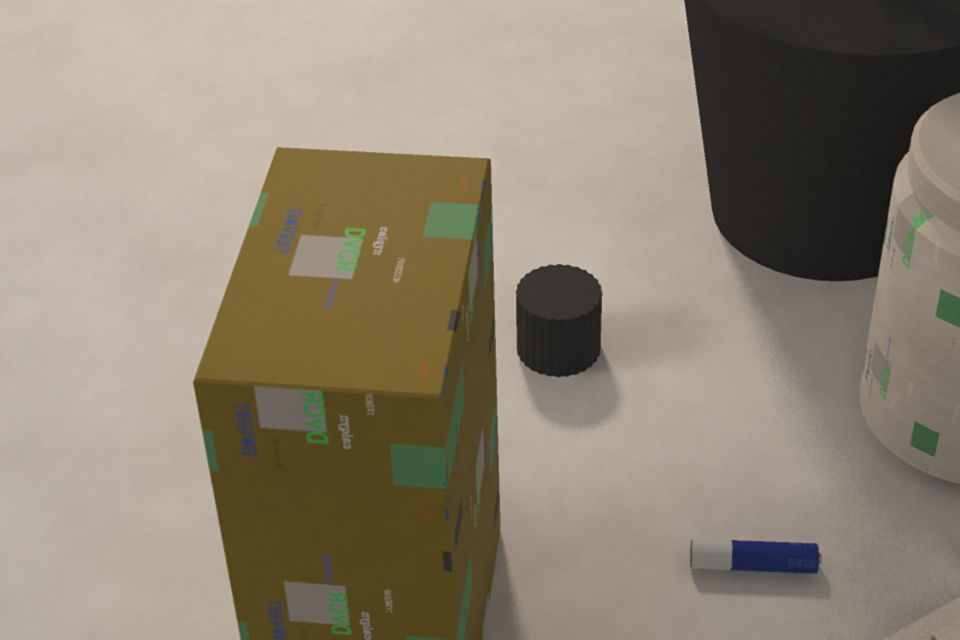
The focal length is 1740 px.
(1) Is the box at column 358, row 401 further back in the scene than the cap at column 558, row 320? True or false?
Solution: false
(2) How far off is the battery at column 755, row 556 from whoever took this picture? Report lengths in inches.
Solution: 23.8 inches
(3) Estimate the real-world distance between the battery at column 755, row 556 and the box at column 358, row 401. Report lengths in inches.
Solution: 8.3 inches
(4) Tell me the distance from the viewpoint to the spot at pixel column 451, row 555. Report lengths in inches.
Solution: 19.0 inches
(5) What distance is the spot at pixel column 279, row 528 from the camera at? Report lengths in inches.
Solution: 19.0 inches
